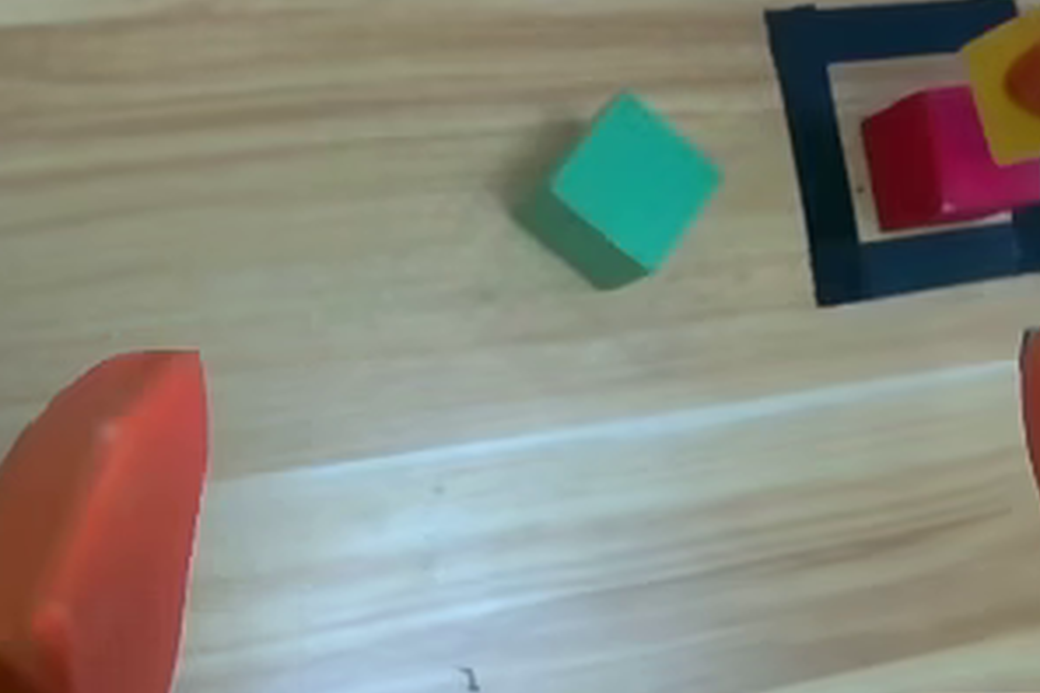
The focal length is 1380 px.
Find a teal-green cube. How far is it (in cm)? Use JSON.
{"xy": [632, 183], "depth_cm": 40.2}
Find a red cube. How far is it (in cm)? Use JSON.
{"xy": [936, 173], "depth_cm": 43.6}
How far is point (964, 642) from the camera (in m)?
0.458
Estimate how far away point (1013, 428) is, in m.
0.475
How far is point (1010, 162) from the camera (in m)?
0.439
